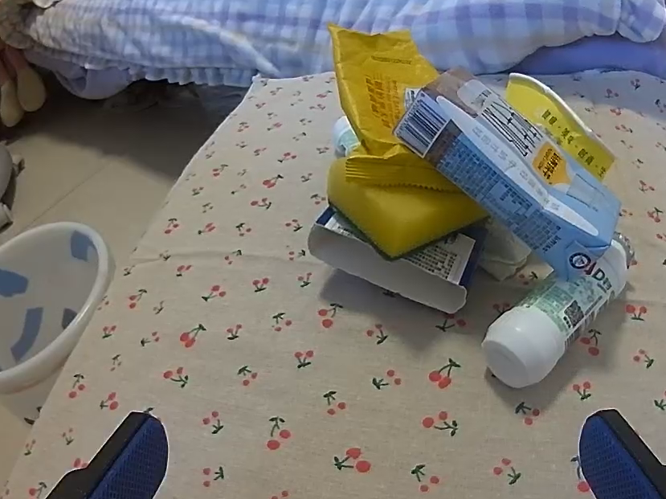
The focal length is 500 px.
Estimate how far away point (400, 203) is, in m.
0.245
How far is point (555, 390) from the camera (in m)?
0.240
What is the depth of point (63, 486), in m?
0.072
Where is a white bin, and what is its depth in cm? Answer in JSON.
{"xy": [13, 324], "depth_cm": 41.6}
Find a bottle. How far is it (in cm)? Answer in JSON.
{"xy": [526, 341], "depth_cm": 22.3}
